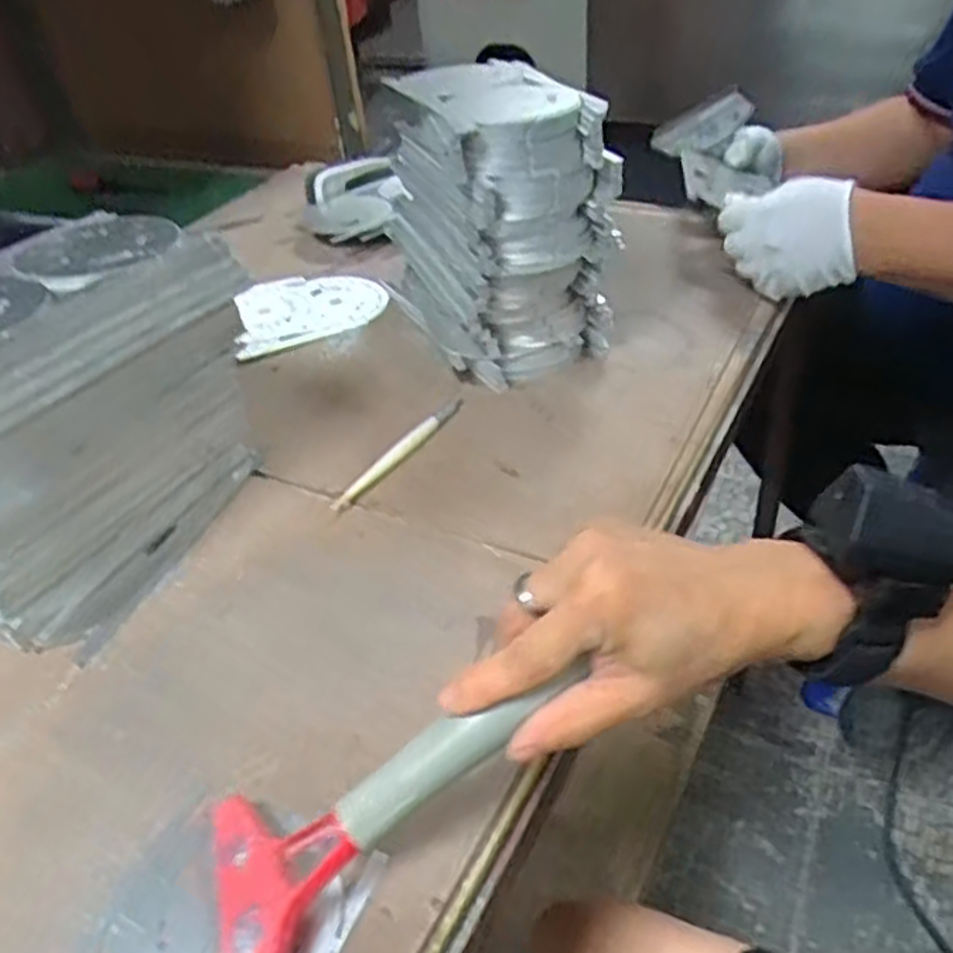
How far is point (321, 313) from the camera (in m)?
0.763
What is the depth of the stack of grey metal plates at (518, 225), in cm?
67.3
